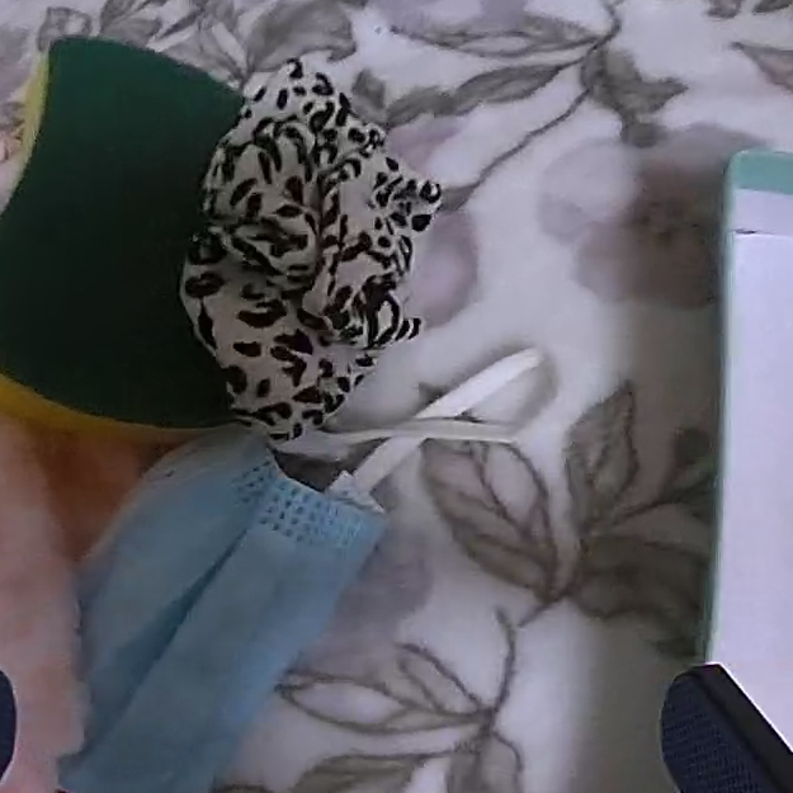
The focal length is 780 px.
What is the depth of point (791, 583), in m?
0.147
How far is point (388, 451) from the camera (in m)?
0.185
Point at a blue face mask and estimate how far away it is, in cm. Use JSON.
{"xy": [222, 566], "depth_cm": 15.5}
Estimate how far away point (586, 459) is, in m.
0.171
